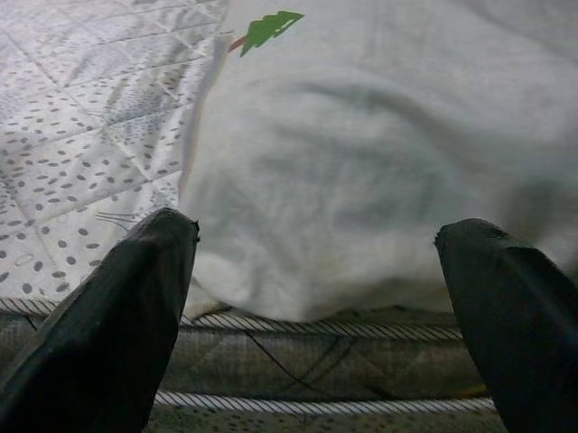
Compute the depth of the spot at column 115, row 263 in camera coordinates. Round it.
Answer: 7 centimetres.
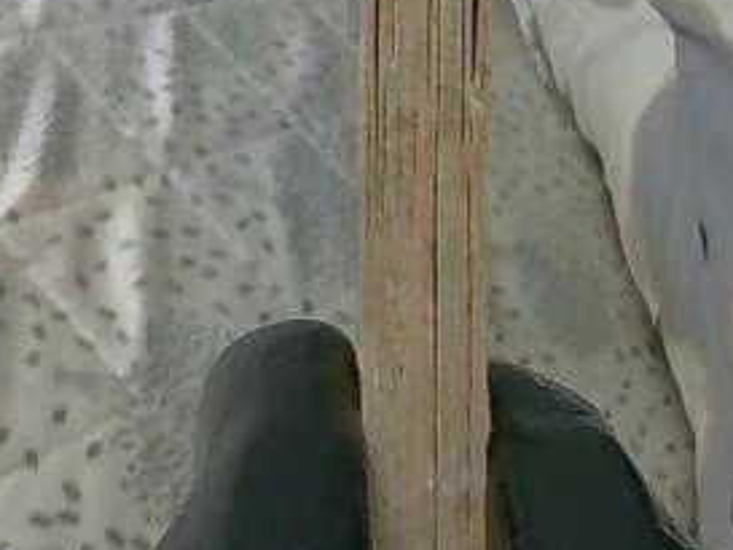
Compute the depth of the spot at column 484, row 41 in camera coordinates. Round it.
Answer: 9 centimetres.
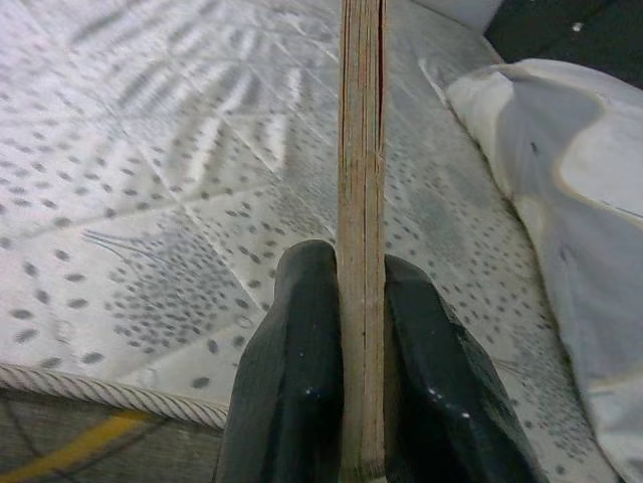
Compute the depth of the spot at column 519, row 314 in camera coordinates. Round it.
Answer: 39 centimetres.
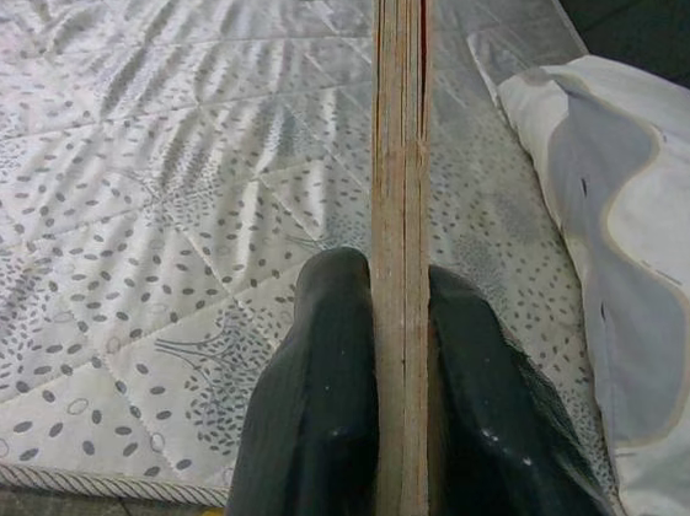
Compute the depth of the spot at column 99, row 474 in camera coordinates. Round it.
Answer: 29 centimetres.
